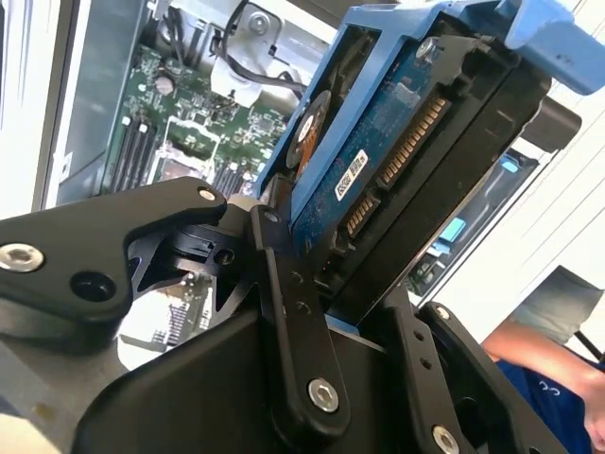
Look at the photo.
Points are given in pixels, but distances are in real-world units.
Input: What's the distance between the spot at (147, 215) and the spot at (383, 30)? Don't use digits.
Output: Nine centimetres.
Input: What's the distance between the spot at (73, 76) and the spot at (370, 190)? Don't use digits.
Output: Thirty-one centimetres.
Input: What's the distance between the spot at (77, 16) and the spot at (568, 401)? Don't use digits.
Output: One hundred eight centimetres.
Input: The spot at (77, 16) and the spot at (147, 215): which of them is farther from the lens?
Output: The spot at (77, 16).
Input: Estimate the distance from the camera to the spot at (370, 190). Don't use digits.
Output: Ten centimetres.
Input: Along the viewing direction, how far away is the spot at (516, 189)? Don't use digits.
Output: Thirty-six centimetres.
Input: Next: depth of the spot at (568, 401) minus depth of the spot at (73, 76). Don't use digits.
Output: Fifty-one centimetres.
